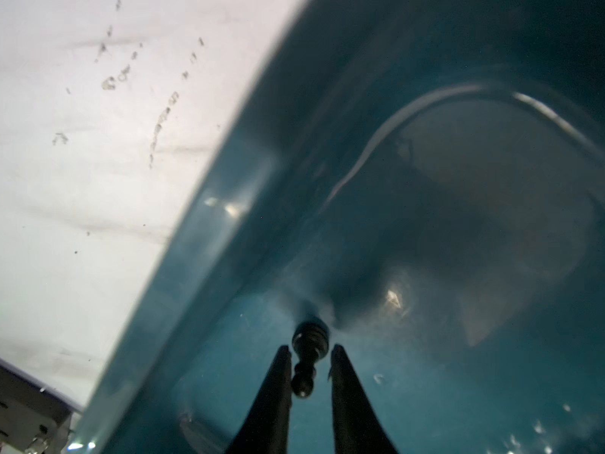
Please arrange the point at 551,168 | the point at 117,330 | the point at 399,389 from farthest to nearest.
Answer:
the point at 117,330
the point at 399,389
the point at 551,168

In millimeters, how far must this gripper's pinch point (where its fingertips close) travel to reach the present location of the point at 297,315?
17

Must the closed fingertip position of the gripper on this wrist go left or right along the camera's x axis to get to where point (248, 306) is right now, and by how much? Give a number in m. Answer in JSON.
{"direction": "left", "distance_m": 0.025}

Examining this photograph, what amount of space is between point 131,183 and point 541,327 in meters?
0.161

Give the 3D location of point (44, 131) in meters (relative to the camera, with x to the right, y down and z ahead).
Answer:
(-0.103, -0.036, 0.102)

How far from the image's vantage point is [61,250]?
0.412 feet

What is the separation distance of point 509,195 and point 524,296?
0.035m

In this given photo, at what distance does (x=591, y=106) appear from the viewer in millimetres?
62

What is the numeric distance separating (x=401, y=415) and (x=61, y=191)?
0.177 metres

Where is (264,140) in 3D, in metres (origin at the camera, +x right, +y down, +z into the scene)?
(-0.012, -0.027, 0.084)

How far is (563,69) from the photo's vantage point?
62 mm

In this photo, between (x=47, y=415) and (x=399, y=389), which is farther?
(x=47, y=415)

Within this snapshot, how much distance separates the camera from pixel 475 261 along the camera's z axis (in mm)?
84

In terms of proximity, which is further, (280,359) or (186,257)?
(186,257)

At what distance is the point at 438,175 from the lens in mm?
76

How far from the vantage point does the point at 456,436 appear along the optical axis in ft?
0.383

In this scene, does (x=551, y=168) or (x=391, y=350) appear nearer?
(x=551, y=168)

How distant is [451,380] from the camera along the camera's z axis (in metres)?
0.105

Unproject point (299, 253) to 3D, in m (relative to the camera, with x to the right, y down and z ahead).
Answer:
(-0.001, 0.009, 0.095)

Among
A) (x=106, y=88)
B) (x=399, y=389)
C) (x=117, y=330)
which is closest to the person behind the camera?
(x=106, y=88)

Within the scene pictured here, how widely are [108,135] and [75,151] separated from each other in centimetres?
1.9

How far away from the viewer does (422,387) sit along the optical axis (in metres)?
0.110

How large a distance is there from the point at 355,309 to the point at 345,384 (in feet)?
0.103

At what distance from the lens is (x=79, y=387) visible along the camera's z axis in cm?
17.3

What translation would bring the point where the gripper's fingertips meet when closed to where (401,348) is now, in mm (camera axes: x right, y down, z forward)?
(39, 0, 8)

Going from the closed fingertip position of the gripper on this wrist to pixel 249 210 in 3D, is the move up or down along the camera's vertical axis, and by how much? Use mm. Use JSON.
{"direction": "up", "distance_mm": 52}

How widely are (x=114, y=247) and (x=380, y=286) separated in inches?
4.61
